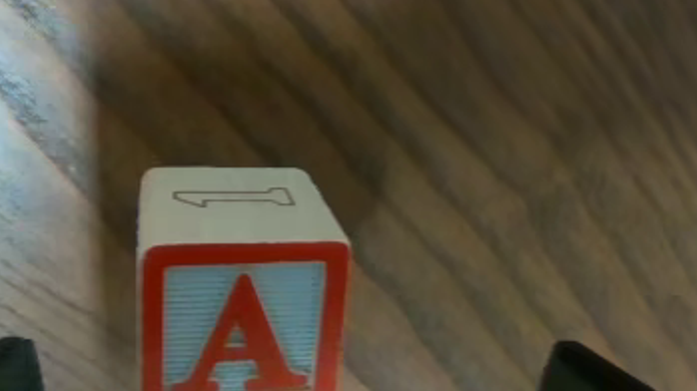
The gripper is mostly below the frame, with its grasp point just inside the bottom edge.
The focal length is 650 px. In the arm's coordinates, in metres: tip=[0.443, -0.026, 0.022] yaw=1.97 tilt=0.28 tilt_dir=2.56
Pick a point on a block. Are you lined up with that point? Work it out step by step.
Block: at (242, 240)
Where the gripper would land: (277, 373)
Error right in the picture ≈ -0.005 m
Error up in the picture ≈ 0.022 m
Picture right, in the arm's axes = (cos(yaw), sin(yaw)) = (cos(1.97), sin(1.97)) = (-0.389, 0.921)
Picture up, in the arm's axes = (-sin(yaw), cos(yaw)) = (-0.921, -0.389)
Move = error right · picture right + error up · picture up = -0.005 · (-0.389, 0.921) + 0.022 · (-0.921, -0.389) = (-0.018, -0.013) m
Goal = tip + move = (0.443, -0.026) + (-0.018, -0.013) = (0.425, -0.039) m
Distance to move = √((-0.018)² + (-0.013)²) = 0.022 m
Lined up (within 0.02 m)? 0.022 ≥ 0.02, so no
